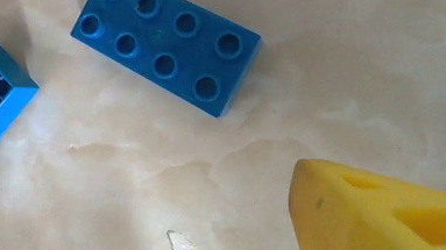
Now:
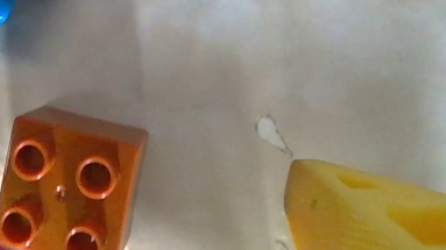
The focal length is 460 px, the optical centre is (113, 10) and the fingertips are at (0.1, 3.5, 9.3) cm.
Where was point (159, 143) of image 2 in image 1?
out of view
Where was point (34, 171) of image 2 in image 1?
out of view
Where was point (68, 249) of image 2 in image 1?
out of view
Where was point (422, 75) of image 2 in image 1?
[128, 201]
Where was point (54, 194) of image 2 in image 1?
out of view
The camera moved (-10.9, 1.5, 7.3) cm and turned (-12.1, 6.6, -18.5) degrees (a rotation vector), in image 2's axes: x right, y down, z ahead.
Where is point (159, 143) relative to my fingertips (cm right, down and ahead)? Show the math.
In image 1: out of view, so can't triangulate
Estimated depth ≈ 12.5 cm
Right of the camera = (x - centre x) · depth / focal length = (159 - 113) · 12.5 / 460 = 1.2 cm
Down from the camera = (y - centre y) · depth / focal length = (143 - 10) · 12.5 / 460 = 3.6 cm
From the fingertips = (right, down, depth) - fingertips = (1.2, 3.6, 12.5) - (0.1, 3.5, 9.3) = (1.1, 0.1, 3.2) cm
If I closed now, would that point be between the fingertips? no
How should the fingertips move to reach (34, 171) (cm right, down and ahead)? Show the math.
In image 1: out of view, so can't triangulate
Estimated depth ≈ 10.8 cm
Right of the camera = (x - centre x) · depth / focal length = (34 - 113) · 10.8 / 460 = -1.9 cm
Down from the camera = (y - centre y) · depth / focal length = (171 - 10) · 10.8 / 460 = 3.8 cm
From the fingertips = (right, down, depth) - fingertips = (-1.9, 3.8, 10.8) - (0.1, 3.5, 9.3) = (-2.0, 0.3, 1.5) cm
If I closed now, would that point be between the fingertips? maybe
